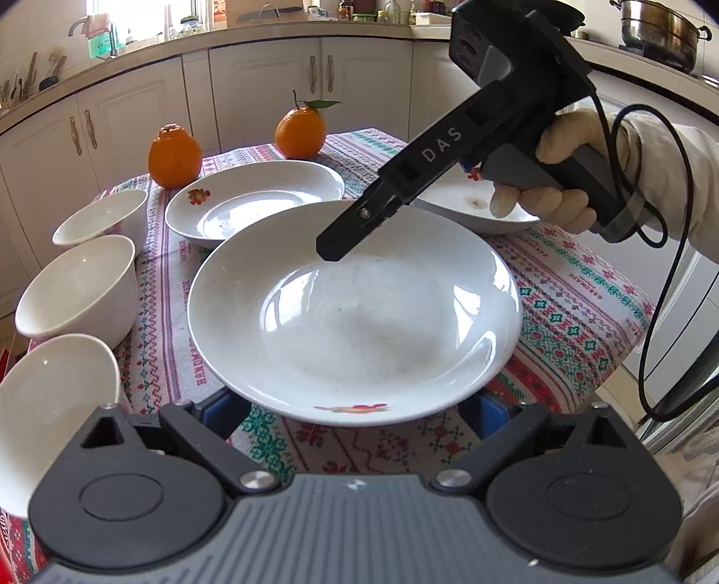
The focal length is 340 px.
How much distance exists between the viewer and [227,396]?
0.117 metres

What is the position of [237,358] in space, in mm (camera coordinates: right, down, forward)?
(-54, 26, 146)

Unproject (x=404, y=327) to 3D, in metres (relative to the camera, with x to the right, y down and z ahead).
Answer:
(0.027, 0.014, 0.184)

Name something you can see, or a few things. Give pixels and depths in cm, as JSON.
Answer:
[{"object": "patterned tablecloth", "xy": [575, 324], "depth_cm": 21.8}, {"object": "white deep plate", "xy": [355, 324], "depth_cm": 18.6}]

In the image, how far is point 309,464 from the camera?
14.8 centimetres

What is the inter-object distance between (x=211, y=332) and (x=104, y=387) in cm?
7.2

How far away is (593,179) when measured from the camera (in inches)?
6.30

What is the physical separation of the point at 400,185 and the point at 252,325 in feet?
0.347

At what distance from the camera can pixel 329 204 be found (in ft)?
0.745

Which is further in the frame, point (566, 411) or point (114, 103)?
point (114, 103)

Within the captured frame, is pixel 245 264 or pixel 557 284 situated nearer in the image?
pixel 245 264

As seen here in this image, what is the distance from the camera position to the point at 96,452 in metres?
0.056

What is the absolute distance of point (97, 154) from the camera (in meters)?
0.767

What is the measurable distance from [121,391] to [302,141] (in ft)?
1.408

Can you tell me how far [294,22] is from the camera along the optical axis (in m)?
0.770

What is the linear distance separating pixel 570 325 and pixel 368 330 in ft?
0.523

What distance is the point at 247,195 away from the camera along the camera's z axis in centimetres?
36.0

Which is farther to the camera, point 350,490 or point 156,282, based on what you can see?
point 156,282
